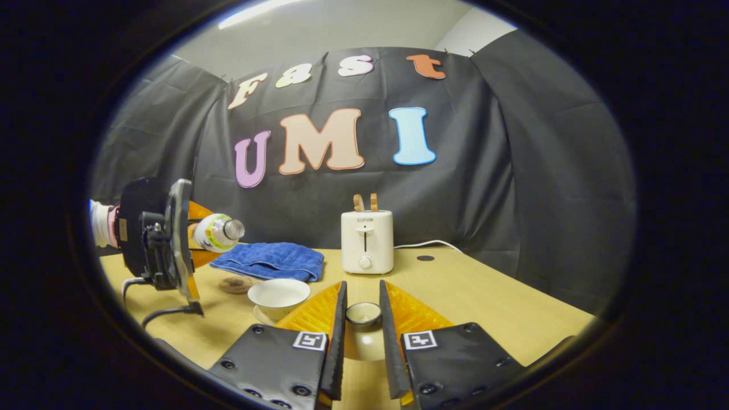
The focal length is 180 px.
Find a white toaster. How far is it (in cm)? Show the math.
Position in the image: (368, 244)
Edges: (341, 242), (393, 242)
Span in pixels = 393 - 341 = 52 px
Actual span ≈ 13.6 cm
Depth = focal length * actual span / span in pixels = 180 * 13.6 / 52 = 47.1 cm
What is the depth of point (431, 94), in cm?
71.6
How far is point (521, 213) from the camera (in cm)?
63.1
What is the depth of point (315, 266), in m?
0.444
